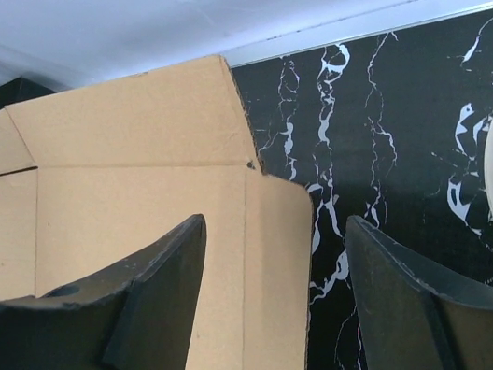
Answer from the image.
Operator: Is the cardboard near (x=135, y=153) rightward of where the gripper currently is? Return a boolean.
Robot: false
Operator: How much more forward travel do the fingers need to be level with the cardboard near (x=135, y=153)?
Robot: 89 millimeters
